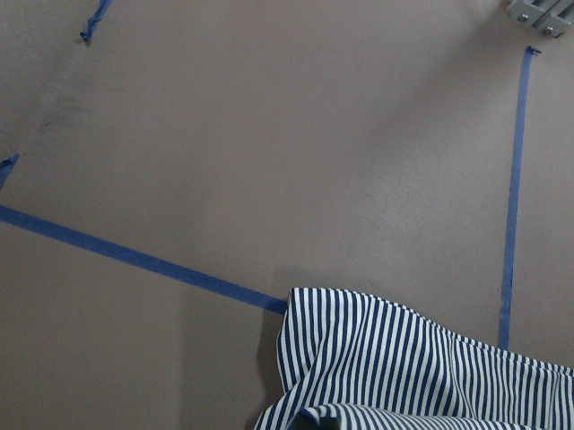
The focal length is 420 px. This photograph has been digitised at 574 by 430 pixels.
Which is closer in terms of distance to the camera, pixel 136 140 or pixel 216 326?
pixel 216 326

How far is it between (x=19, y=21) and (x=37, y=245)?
0.604ft

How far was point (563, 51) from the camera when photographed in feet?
1.52

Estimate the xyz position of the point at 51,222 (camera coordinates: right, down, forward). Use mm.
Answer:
(-163, 4, 288)

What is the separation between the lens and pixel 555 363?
0.35m

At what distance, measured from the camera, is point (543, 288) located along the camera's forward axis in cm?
36.6

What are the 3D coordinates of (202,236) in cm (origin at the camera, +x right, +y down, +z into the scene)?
(-6.3, 1.4, 30.8)

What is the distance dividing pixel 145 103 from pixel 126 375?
20.2 centimetres

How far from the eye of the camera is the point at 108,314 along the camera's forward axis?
10.97 inches

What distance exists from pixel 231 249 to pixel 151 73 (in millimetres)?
159

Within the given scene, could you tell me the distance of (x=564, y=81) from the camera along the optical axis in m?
0.45

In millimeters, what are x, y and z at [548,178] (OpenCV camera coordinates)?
(253, -38, 404)

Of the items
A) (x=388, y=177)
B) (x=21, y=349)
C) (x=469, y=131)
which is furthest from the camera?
(x=469, y=131)

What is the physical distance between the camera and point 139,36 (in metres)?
0.35

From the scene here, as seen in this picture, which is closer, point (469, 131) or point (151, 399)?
point (151, 399)

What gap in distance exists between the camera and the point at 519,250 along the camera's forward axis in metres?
0.37

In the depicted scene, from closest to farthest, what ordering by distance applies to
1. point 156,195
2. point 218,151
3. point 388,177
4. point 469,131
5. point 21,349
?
point 21,349 < point 156,195 < point 218,151 < point 388,177 < point 469,131

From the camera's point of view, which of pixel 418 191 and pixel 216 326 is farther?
pixel 418 191

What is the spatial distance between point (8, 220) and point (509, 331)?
390mm

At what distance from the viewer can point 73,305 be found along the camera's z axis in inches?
10.85

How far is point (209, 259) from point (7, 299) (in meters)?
0.13

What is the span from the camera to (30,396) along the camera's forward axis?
25.5 centimetres

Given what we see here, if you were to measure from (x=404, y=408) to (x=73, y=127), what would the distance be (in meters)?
0.32
